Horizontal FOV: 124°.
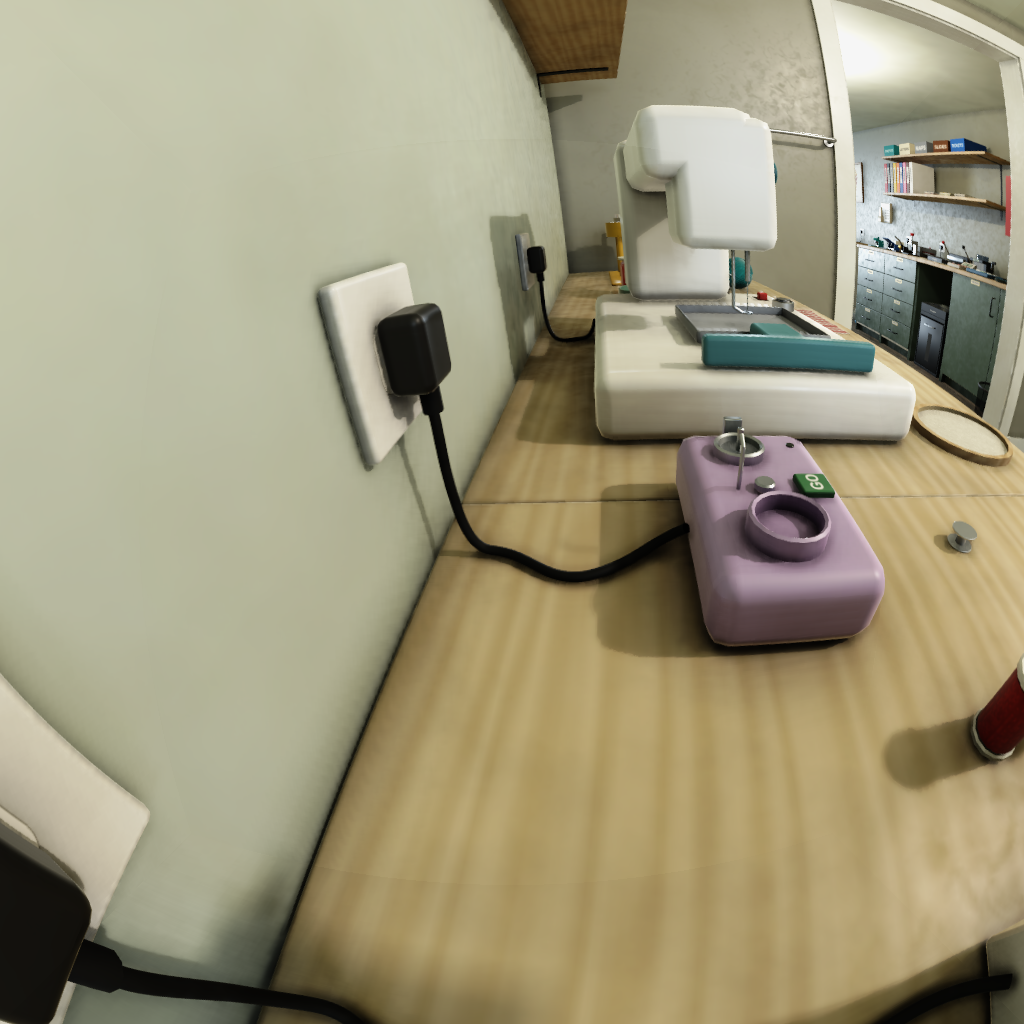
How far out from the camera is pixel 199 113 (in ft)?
0.286

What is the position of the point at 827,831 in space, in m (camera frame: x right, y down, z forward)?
(0.117, 0.119, 0.120)

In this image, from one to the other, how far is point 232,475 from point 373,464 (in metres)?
0.086

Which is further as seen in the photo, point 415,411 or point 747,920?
point 415,411

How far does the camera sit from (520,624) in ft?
0.781

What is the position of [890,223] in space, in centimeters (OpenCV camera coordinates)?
(376.6, -287.1, 302.7)

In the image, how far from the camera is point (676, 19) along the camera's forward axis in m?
0.904

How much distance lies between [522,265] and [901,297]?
401.5cm

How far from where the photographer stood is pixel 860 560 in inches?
6.81

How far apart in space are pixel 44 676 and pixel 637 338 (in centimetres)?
48.9

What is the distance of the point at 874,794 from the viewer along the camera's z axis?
0.125m

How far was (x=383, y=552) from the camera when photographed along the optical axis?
9.07 inches

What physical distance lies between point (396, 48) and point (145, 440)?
12.09 inches

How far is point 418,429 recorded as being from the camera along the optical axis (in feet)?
0.904

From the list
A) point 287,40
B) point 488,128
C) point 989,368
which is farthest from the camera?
point 989,368

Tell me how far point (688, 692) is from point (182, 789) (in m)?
0.194

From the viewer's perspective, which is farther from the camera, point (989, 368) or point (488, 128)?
point (989, 368)

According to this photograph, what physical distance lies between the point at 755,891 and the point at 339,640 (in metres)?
0.190

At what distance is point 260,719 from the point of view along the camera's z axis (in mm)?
133

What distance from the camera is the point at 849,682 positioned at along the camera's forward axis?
170 millimetres

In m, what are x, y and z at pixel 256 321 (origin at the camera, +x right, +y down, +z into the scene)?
(-0.086, -0.064, 0.135)

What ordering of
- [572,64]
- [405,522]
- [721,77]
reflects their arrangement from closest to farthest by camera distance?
[405,522] < [572,64] < [721,77]

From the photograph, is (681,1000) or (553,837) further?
(553,837)
